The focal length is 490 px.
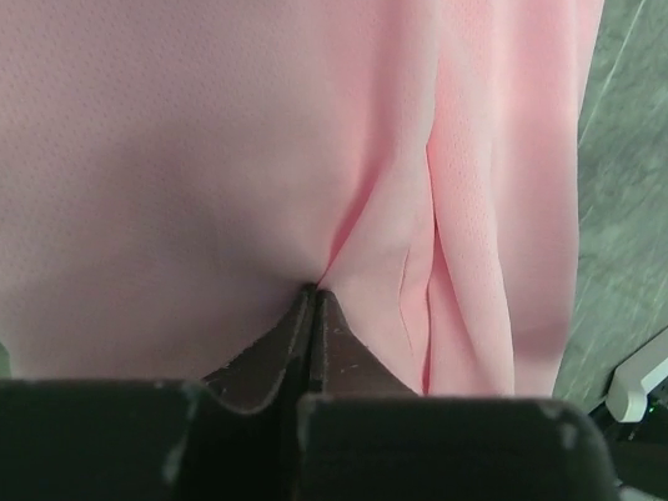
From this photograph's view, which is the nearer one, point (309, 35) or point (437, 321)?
point (309, 35)

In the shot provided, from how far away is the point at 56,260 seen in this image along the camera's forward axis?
0.099m

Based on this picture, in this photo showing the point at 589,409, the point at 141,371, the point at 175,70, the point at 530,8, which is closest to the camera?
the point at 175,70

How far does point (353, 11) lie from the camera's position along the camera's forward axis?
0.117 m

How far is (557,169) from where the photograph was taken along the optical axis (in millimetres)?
173

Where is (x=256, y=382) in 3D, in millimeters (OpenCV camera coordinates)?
(-12, 21, 78)

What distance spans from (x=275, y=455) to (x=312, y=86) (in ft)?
0.294

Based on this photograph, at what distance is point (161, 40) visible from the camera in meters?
0.096

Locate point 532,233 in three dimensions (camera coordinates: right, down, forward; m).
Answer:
(0.075, -0.007, 0.184)

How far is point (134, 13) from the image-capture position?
0.091 m

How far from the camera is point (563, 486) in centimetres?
3.0

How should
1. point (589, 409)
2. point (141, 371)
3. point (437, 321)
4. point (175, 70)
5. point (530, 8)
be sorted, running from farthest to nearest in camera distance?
point (589, 409), point (437, 321), point (530, 8), point (141, 371), point (175, 70)

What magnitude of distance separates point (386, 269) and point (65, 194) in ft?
0.292

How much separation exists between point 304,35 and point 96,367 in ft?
0.299

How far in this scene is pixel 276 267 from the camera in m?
0.132

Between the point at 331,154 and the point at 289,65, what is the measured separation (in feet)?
0.085

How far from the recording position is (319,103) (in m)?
0.122

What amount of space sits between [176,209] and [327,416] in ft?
0.290

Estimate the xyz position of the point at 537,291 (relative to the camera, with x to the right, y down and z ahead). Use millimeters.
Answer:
(83, 17, 197)

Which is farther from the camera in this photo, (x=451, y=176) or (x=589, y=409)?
(x=589, y=409)

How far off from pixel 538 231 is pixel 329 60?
11.0cm

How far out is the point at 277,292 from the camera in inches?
5.40

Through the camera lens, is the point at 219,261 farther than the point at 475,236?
No
